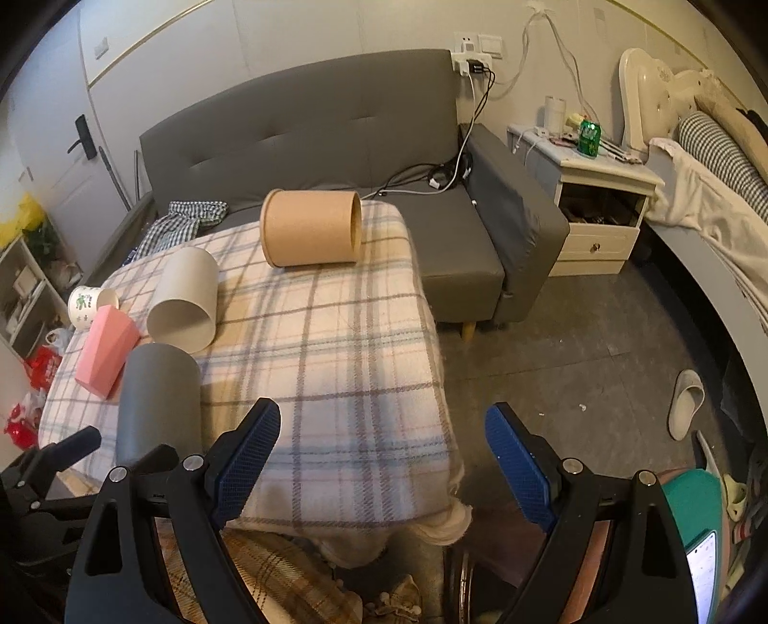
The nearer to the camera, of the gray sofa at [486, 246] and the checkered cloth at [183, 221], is the gray sofa.
